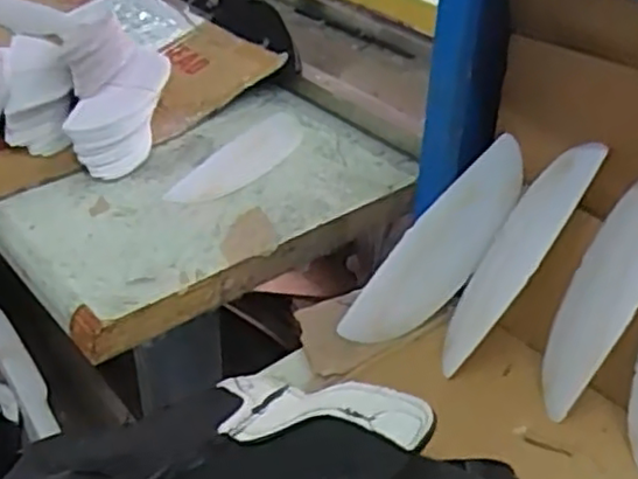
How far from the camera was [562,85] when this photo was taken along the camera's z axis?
608 mm

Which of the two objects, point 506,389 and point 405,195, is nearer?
point 506,389

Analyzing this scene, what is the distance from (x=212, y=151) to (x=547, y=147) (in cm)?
38.2

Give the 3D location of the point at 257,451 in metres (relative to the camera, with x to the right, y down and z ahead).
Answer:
(-0.039, 0.135, 0.491)

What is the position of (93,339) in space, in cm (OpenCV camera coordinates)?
(-18.8, 8.3, 64.1)

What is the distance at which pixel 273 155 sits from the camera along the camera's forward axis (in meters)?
0.858

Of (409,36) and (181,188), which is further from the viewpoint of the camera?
(409,36)

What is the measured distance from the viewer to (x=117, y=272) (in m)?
0.678

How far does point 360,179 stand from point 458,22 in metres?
0.245

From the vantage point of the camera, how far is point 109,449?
0.547m

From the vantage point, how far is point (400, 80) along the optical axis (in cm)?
99.7

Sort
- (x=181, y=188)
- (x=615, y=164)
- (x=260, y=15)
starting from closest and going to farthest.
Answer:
(x=615, y=164)
(x=181, y=188)
(x=260, y=15)

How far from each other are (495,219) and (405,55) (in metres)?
0.443

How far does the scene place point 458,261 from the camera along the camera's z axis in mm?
697

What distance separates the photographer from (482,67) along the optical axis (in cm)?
63.7

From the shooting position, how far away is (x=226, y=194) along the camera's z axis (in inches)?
31.51

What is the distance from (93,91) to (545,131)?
496 mm

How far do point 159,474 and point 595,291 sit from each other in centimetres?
37.3

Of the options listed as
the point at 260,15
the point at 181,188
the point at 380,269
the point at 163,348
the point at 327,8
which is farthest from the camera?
the point at 327,8

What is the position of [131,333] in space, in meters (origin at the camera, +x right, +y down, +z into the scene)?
(-0.161, 0.080, 0.659)

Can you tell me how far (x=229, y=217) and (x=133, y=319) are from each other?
0.525 ft

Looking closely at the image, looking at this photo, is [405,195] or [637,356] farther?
[405,195]

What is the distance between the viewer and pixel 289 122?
923 millimetres
